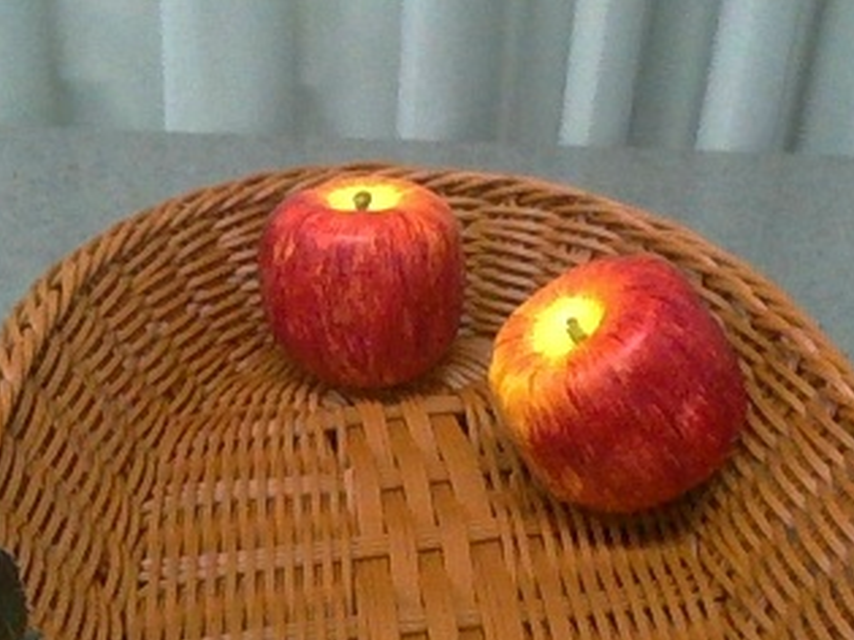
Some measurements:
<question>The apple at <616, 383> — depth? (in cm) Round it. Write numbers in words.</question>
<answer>Twenty-eight centimetres.</answer>
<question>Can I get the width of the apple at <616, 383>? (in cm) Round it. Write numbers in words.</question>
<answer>Six centimetres.</answer>
